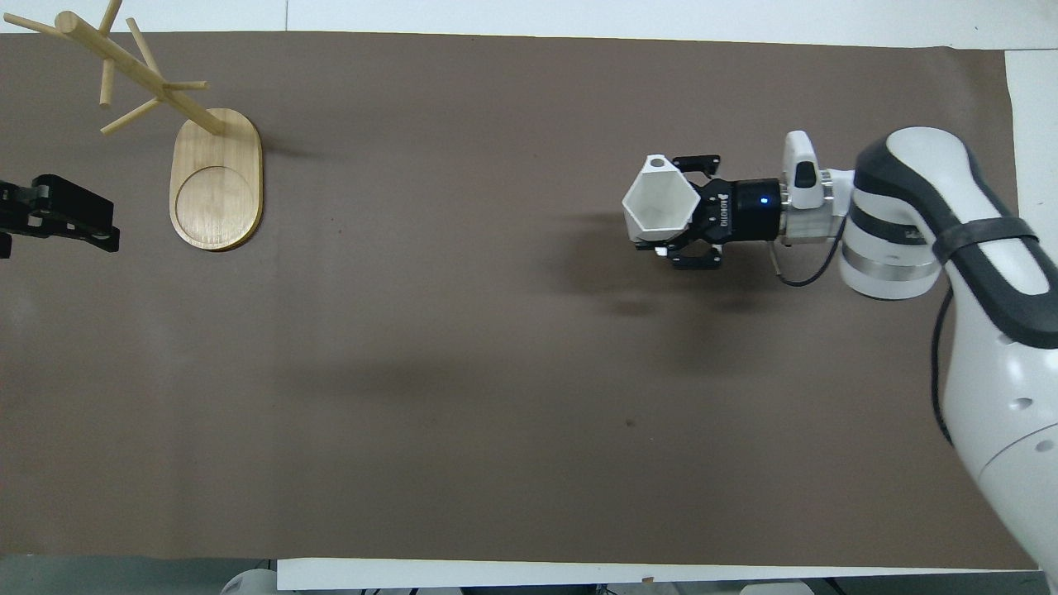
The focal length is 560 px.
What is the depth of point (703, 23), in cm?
89.1
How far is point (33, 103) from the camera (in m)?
0.882
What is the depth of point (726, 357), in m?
0.844
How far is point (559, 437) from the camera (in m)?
0.837
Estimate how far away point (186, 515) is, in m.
0.808
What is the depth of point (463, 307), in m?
0.851
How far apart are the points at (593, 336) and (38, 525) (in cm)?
85.1
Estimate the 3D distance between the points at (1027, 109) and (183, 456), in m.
1.385
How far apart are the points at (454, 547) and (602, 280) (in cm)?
44.9
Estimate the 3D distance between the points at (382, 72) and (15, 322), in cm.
66.6
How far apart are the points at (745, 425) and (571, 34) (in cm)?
66.0
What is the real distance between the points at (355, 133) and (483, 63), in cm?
22.8
